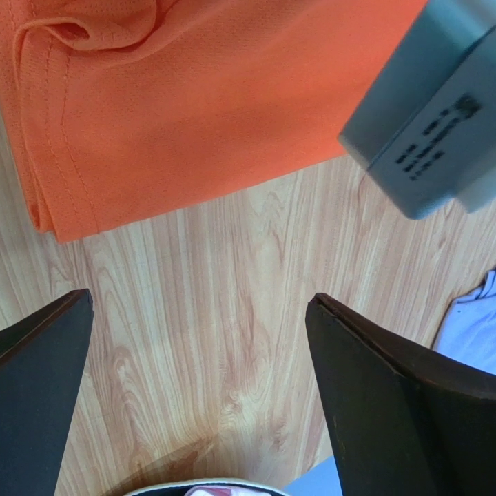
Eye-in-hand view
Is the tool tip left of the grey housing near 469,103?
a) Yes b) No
a) Yes
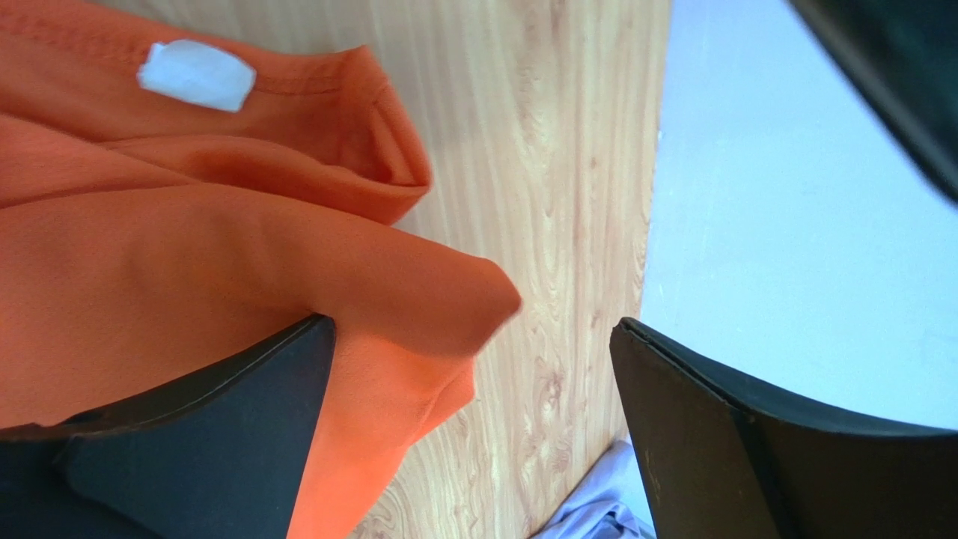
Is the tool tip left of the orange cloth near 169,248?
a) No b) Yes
a) No
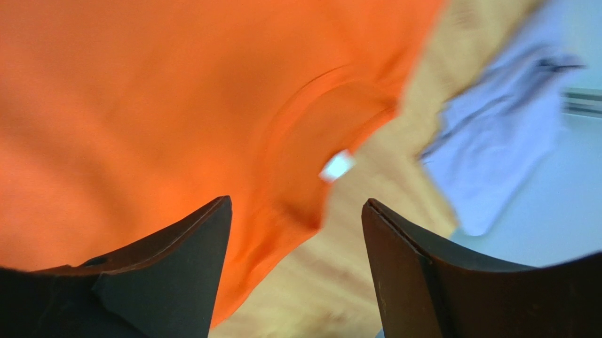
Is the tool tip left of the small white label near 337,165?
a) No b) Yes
b) Yes
